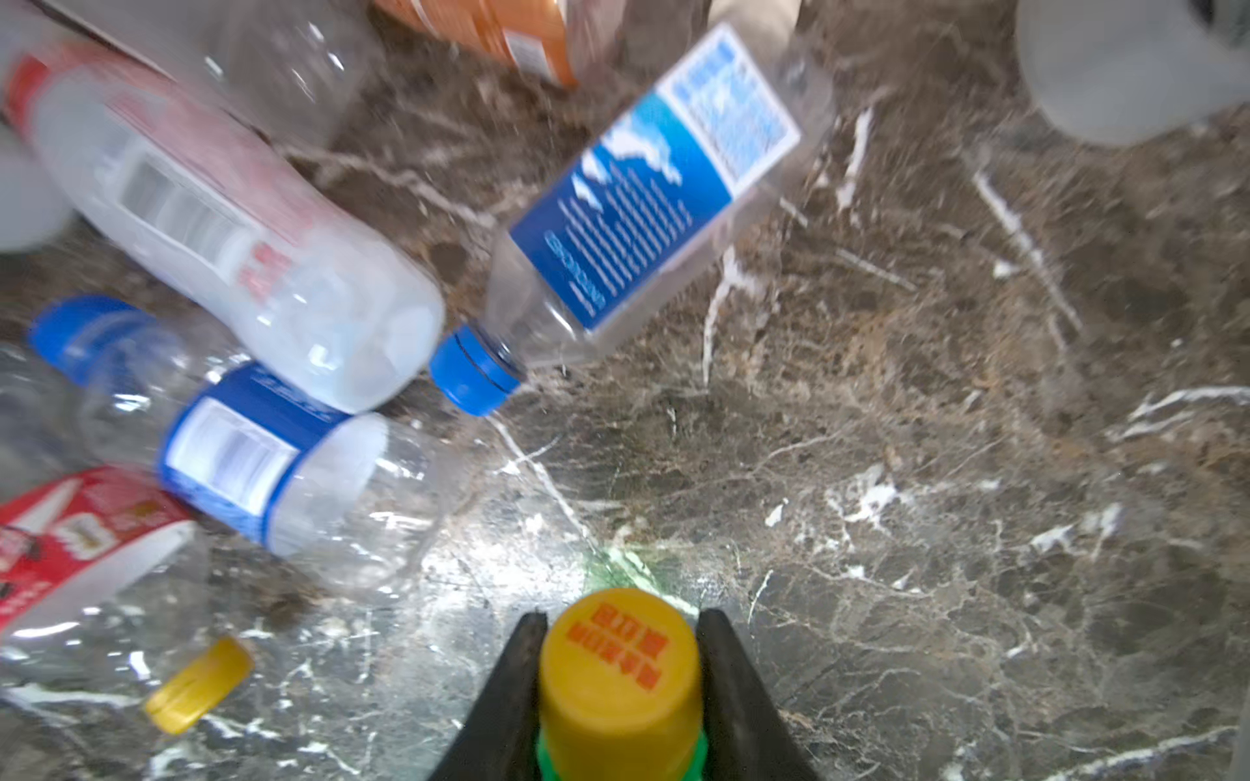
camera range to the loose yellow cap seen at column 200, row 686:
6.6 inches
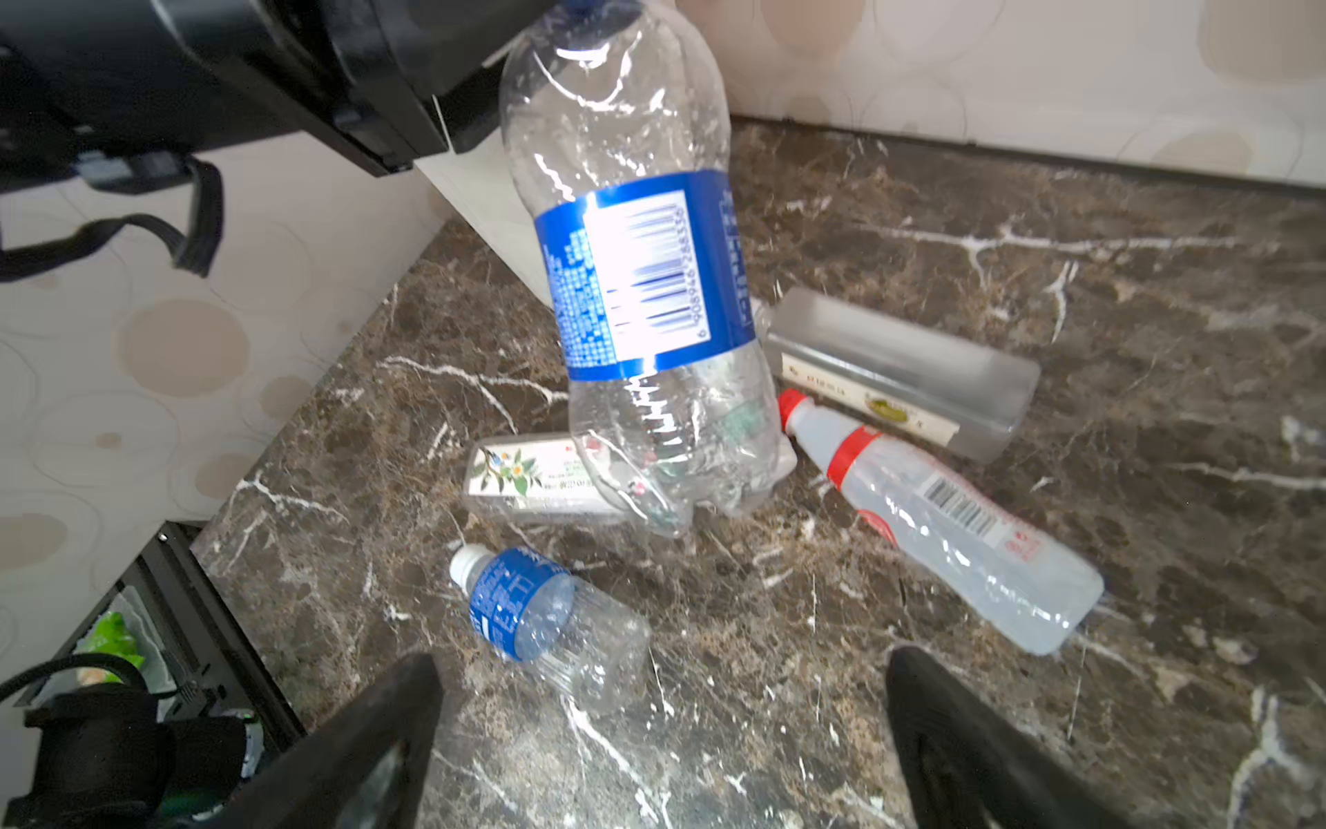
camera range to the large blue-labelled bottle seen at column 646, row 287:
4.4 inches
